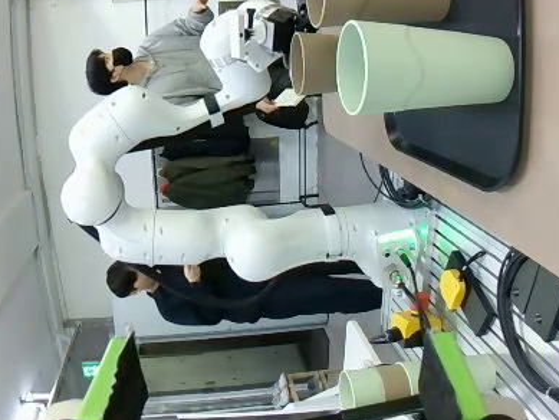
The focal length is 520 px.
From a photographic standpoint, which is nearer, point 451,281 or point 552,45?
point 552,45

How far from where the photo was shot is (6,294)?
3.715 metres

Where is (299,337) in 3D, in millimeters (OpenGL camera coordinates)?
(210, -1314, -5291)

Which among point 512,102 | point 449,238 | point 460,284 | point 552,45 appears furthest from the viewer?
point 449,238

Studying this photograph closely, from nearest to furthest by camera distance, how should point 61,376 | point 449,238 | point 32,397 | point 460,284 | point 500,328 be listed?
point 500,328 < point 460,284 < point 449,238 < point 32,397 < point 61,376

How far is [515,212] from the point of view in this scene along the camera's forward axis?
0.486 meters

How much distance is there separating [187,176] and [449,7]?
368.5cm

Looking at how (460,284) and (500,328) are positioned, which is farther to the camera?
(460,284)

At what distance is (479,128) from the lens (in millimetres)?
536

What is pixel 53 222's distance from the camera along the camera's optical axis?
4745 mm

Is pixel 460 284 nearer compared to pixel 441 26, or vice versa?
pixel 441 26

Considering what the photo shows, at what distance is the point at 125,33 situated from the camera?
14.419 feet

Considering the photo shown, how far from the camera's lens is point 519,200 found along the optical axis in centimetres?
47.8

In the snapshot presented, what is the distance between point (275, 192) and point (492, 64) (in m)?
4.268

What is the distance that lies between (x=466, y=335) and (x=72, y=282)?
471.3cm

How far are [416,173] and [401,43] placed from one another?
0.314 metres

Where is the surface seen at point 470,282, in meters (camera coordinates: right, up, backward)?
(0.321, -0.123, -0.833)

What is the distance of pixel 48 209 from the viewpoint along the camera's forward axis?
4710mm

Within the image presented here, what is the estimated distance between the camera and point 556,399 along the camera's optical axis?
23.74 inches

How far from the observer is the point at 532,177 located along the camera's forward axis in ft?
1.484

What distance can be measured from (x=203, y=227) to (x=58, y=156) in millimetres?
4074

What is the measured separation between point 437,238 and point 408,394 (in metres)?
0.334

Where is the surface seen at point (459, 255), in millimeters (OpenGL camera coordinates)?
(312, -79, -869)
